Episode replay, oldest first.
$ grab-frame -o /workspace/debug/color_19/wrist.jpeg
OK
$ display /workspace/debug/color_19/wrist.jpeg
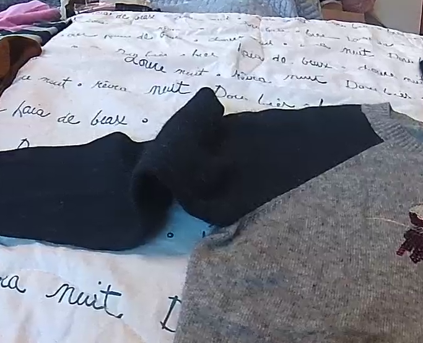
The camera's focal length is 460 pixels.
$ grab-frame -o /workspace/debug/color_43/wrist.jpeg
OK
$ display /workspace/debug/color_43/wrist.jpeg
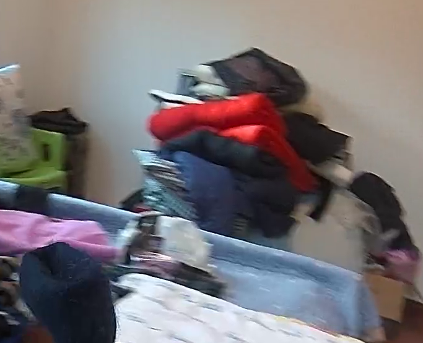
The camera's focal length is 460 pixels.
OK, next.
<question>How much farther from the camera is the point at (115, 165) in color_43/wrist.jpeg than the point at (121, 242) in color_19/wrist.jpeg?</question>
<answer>243.6cm</answer>
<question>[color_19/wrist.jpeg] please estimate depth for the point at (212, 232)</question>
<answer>approx. 28.3cm</answer>
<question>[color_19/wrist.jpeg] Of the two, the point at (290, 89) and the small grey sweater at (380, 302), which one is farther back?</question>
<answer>the point at (290, 89)</answer>
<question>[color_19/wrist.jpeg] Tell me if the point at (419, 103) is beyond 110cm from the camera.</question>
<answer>no</answer>
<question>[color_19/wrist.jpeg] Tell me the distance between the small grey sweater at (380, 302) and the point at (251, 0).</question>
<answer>approx. 85.8cm</answer>
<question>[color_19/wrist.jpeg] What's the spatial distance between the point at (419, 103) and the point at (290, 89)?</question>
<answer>approx. 14.4cm</answer>
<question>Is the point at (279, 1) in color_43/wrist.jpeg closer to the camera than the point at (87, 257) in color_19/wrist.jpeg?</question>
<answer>no</answer>
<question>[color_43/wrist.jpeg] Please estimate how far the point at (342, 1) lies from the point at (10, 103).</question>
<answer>approx. 179.8cm</answer>
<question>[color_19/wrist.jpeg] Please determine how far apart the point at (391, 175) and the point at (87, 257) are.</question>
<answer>approx. 23.4cm</answer>
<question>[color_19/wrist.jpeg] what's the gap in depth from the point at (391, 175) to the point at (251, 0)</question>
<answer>approx. 62.9cm</answer>
